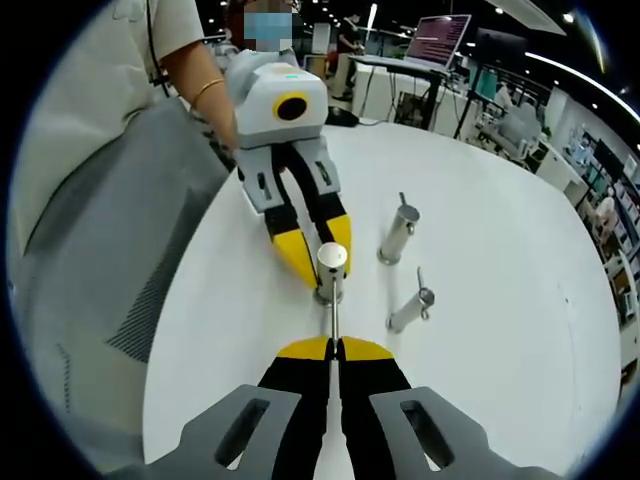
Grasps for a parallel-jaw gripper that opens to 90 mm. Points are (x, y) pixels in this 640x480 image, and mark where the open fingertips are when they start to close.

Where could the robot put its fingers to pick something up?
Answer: [[390, 214], [409, 267]]

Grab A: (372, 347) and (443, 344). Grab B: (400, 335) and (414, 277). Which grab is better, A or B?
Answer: B

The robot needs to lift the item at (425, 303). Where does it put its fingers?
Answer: [[380, 317], [434, 307]]

